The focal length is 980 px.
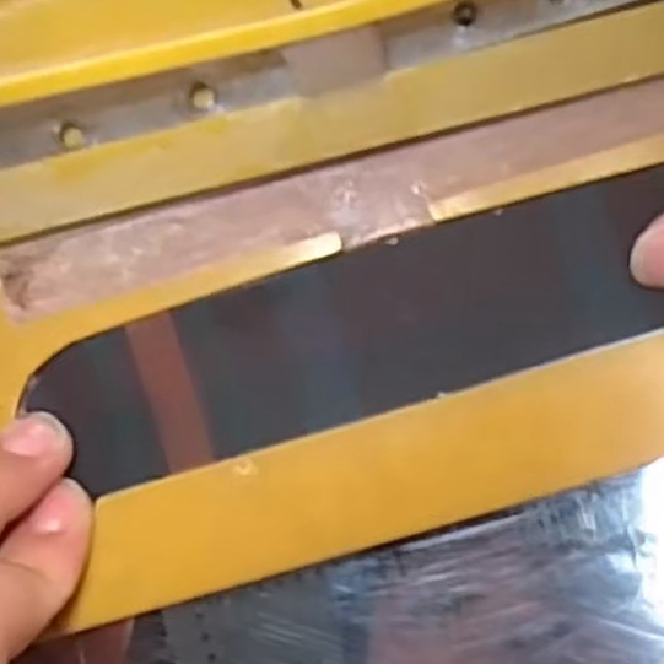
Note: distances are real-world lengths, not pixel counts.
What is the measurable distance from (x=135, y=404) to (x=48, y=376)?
0.021m

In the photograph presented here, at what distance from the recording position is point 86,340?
0.236 meters

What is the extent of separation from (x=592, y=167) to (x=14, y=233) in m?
0.130

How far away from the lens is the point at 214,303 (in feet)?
0.757

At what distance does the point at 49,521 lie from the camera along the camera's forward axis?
225 millimetres

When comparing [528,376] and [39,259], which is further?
[39,259]

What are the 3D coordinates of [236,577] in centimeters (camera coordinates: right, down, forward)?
(-2.1, 5.6, 22.3)

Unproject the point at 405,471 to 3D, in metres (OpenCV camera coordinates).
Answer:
(0.017, 0.031, 0.218)

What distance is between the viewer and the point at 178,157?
22.2 cm

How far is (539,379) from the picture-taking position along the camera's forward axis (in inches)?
8.52

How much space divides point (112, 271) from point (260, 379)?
1.67 inches

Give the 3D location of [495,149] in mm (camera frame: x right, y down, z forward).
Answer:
(38, -42, 227)

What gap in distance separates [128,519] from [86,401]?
0.029 m

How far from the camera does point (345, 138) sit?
0.222 meters

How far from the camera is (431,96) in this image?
0.218m

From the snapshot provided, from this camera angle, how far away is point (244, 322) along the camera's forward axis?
0.229 meters

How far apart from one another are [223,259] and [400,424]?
0.055 meters

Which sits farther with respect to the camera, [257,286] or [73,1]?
[257,286]

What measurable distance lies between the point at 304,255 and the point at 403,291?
0.93 inches

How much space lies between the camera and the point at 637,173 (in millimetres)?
219
